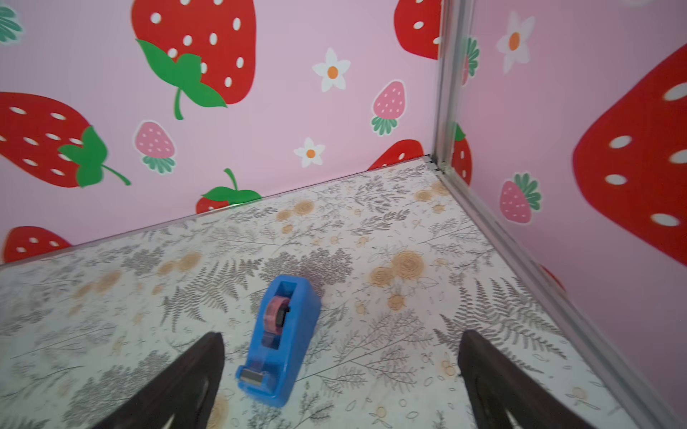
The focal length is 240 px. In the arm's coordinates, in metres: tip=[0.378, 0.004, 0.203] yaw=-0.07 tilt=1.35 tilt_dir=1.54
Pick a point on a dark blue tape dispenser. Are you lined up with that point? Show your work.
Dark blue tape dispenser: pixel (290, 307)
Going straight down, the gripper lands: below the image
Error right in the image ≈ -0.082 m
Error up in the image ≈ 0.105 m
Image right, in the arm's axes = (cos(yaw), sin(yaw)) = (cos(-0.07), sin(-0.07)) = (0.998, -0.070)
Image up, in the arm's axes = (-sin(yaw), cos(yaw)) = (0.070, 0.998)
Move = error right × image right + error up × image up = -0.082 × (0.998, -0.070) + 0.105 × (0.070, 0.998) = (-0.074, 0.111) m
Goal = tip + move = (0.378, 0.004) + (-0.074, 0.111) = (0.304, 0.115) m
Length of the move = √((-0.074)² + 0.111²) = 0.133 m
Lined up (within 0.02 m)? 0.133 ≥ 0.02, so no
